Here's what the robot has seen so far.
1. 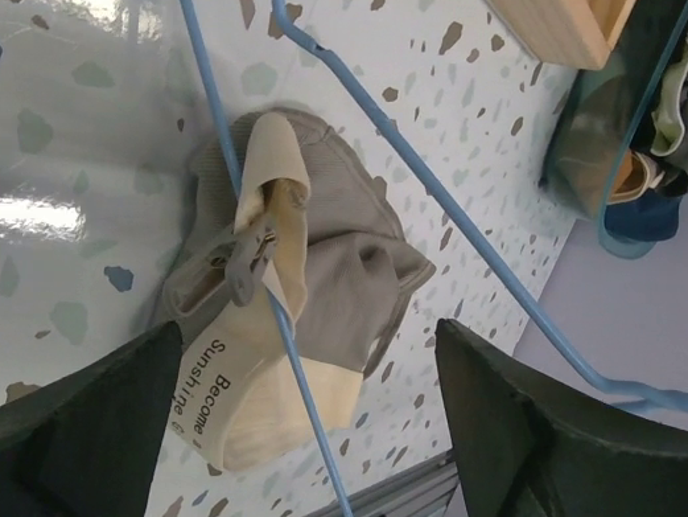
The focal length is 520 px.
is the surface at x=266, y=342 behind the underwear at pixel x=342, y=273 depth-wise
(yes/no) No
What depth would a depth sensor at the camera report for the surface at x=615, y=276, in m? Approximately 0.631 meters
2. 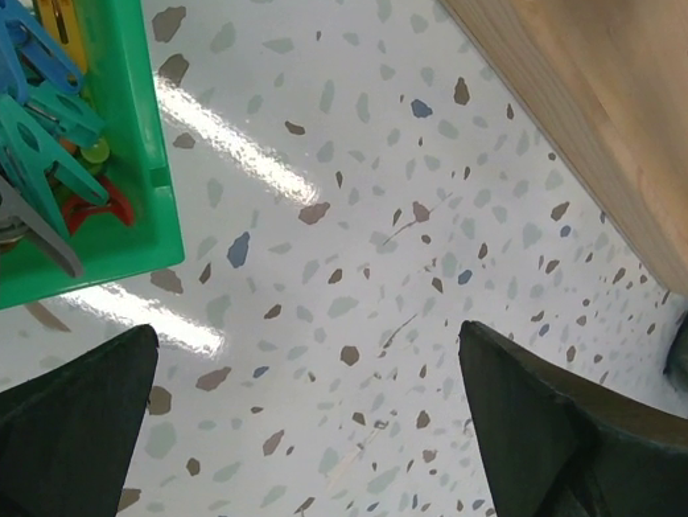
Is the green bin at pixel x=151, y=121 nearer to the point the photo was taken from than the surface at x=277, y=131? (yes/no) Yes
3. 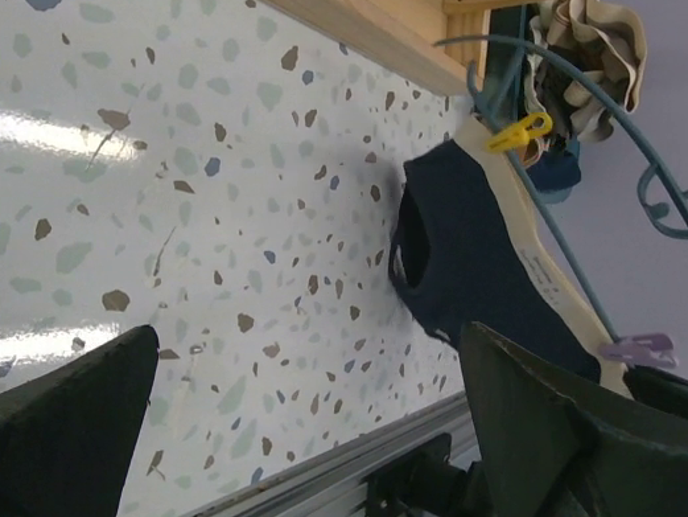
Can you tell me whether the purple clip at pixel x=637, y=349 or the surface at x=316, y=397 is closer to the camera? The purple clip at pixel x=637, y=349
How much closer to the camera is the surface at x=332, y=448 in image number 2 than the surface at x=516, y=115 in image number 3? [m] 0.264 meters
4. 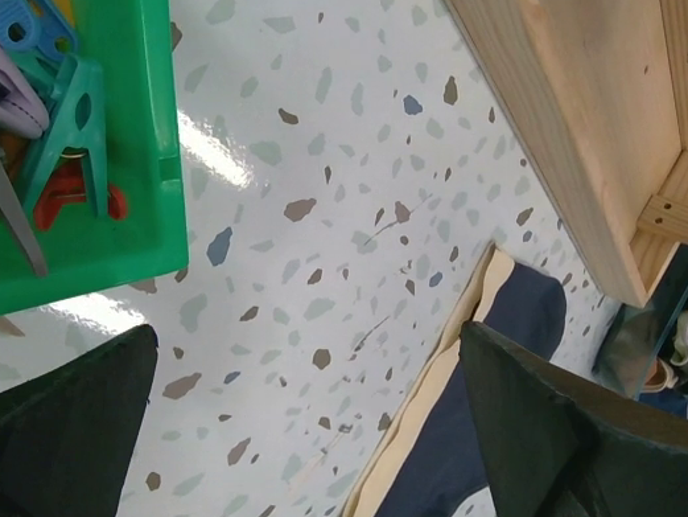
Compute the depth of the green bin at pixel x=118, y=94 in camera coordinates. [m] Approximately 0.157 meters
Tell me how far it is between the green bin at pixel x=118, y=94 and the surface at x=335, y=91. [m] Approximately 0.151 meters
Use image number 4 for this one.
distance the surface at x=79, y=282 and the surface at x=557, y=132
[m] Approximately 0.346 meters
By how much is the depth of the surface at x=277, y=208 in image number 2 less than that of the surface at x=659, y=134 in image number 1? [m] 0.111 meters
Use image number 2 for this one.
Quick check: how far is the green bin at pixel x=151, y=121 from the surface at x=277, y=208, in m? Approximately 0.133 meters
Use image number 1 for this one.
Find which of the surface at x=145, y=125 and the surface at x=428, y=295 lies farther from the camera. The surface at x=428, y=295
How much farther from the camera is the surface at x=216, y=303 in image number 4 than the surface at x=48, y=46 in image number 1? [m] 0.124 meters
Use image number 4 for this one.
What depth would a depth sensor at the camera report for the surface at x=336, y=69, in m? Approximately 0.282 meters
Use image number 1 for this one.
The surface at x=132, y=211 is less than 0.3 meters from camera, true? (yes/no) Yes
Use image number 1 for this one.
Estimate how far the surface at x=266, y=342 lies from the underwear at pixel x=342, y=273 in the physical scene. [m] Approximately 0.092 meters
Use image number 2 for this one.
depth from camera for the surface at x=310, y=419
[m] Approximately 0.372 meters
